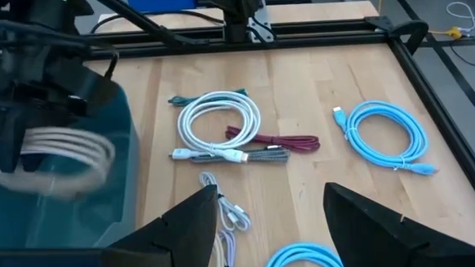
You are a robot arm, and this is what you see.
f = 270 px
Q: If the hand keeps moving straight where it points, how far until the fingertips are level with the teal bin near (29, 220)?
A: about 21.7 centimetres
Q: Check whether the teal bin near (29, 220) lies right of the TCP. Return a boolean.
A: false
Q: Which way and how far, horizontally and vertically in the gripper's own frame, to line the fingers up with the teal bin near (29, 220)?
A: left: 31.8 centimetres, down: 17.2 centimetres
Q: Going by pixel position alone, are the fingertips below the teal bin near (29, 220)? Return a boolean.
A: false
